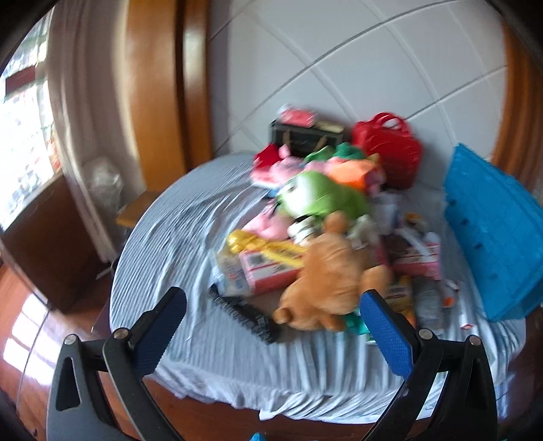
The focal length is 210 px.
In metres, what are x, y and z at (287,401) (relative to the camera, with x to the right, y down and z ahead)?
(0.028, 0.284, 0.253)

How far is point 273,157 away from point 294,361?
650mm

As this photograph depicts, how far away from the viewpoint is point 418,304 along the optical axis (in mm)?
357

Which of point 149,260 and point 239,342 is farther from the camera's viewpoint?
point 149,260

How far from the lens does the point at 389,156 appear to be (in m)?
0.66

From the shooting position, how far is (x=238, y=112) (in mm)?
868

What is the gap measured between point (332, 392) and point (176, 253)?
436mm

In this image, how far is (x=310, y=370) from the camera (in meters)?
0.28

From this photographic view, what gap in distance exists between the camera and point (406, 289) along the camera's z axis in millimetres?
339

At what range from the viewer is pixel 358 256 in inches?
10.02

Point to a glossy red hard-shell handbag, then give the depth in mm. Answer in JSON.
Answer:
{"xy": [389, 145], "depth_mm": 640}

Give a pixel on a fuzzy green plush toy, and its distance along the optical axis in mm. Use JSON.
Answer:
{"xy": [319, 196], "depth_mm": 341}

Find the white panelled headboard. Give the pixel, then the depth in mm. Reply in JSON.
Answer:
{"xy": [339, 68], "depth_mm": 636}

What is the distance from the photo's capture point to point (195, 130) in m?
0.89

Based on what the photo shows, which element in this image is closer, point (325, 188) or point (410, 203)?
point (325, 188)

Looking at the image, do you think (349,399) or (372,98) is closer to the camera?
(349,399)

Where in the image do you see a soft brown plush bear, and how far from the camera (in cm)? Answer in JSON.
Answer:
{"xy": [325, 281], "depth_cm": 26.1}

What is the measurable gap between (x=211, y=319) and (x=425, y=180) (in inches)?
42.40

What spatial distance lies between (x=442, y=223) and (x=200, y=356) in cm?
85.5

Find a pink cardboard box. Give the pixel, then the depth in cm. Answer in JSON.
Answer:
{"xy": [267, 271], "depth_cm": 37.4}

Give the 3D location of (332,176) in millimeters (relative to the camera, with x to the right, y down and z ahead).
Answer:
(155, -127, 496)

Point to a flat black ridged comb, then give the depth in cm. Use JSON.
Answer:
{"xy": [243, 313], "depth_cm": 34.0}

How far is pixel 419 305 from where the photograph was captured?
35.4 cm
